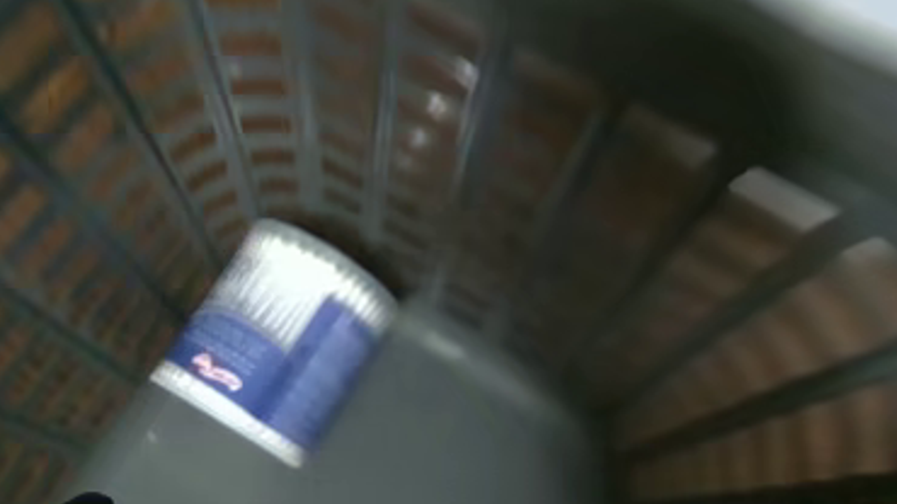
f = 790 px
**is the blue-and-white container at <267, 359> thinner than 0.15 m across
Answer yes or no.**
yes

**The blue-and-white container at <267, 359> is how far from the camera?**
12.7 in from the camera.

